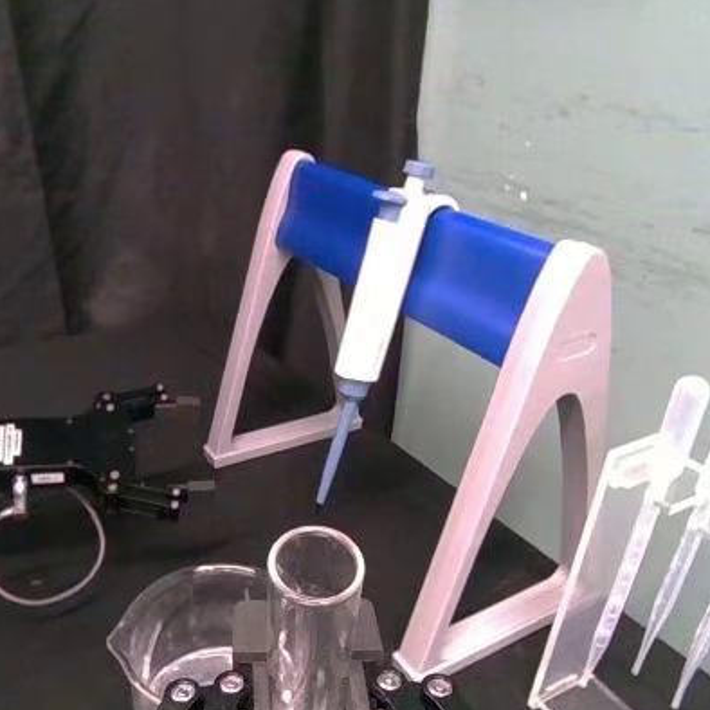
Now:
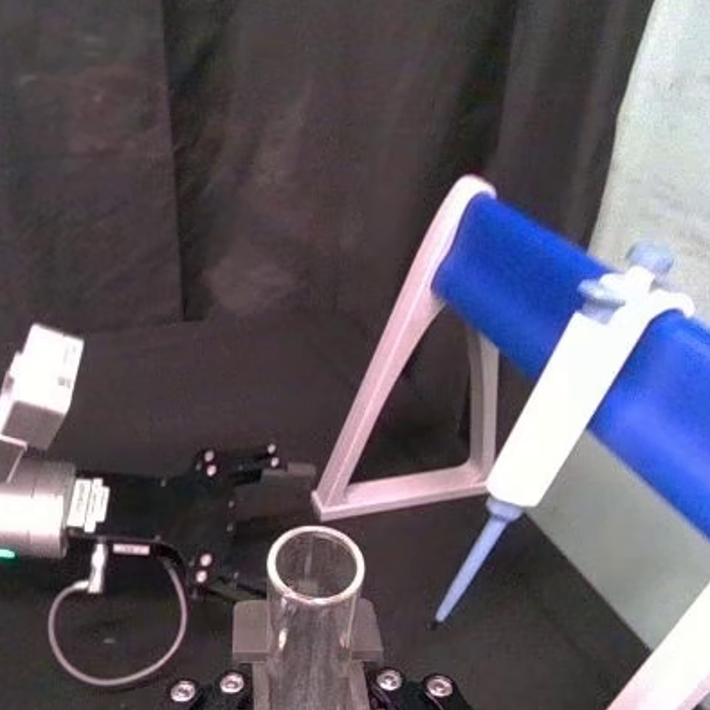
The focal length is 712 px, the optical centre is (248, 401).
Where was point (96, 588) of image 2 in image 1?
[21, 511]
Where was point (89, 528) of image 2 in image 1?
[8, 462]
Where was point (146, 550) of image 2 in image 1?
[61, 477]
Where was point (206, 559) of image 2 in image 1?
[115, 474]
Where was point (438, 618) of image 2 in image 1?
[319, 503]
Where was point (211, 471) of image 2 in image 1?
[110, 408]
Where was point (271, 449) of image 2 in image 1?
[159, 388]
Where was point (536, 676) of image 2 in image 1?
[410, 553]
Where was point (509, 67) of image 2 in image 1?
[323, 84]
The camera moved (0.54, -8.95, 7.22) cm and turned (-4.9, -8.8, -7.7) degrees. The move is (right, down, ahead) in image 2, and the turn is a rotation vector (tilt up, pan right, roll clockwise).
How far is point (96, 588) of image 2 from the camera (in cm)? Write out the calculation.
In image 1: (21, 511)
Lens distortion: small
Without the rotation = (21, 511) rotated by (4.9, 8.8, 7.7) degrees = (130, 424)
Shift in y = 424 - 588 = -164 px
Pixels from centre = 424 - 401 = 23 px
Depth = (focal length * move down - pixels from centre * move ahead) / shift = (712 * (-8.95) - 23 * 7.22) / (-164) = (-6372.4 - 166.06) / (-164) = -6538.46 / (-164) = 39.9 cm
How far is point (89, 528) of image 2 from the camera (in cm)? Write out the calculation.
In image 1: (8, 462)
Lens distortion: small
Without the rotation = (8, 462) rotated by (4.9, 8.8, 7.7) degrees = (123, 376)
Shift in y = 376 - 528 = -152 px
Pixels from centre = 376 - 401 = -25 px
Depth = (focal length * move down - pixels from centre * move ahead) / shift = (712 * (-8.95) - (-25) * 7.22) / (-152) = (-6372.4 - (-180.5)) / (-152) = -6191.9 / (-152) = 40.7 cm
